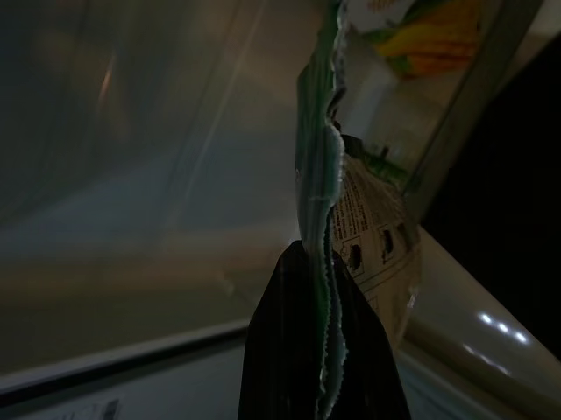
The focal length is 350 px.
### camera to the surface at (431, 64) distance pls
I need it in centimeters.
~30.9 centimetres

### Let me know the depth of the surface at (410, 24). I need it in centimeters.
~26.3 centimetres

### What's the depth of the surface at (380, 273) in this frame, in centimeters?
~15.2 centimetres

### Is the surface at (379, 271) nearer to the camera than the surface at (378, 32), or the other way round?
the surface at (379, 271)

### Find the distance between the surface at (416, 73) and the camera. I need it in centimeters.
~32.4 centimetres

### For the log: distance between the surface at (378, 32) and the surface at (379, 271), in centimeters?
~21.2 centimetres

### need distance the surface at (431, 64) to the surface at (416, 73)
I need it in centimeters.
~1.7 centimetres

